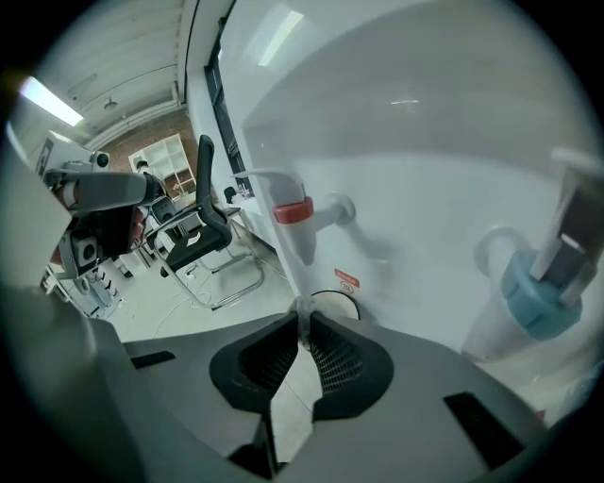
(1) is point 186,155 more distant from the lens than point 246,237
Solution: yes
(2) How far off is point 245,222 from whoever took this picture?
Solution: 4.9 ft
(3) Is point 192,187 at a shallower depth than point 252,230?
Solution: no
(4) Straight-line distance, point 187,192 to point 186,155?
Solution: 2.4 ft
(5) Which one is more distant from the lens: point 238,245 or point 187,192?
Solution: point 187,192
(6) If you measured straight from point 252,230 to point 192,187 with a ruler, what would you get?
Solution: 6.4 ft
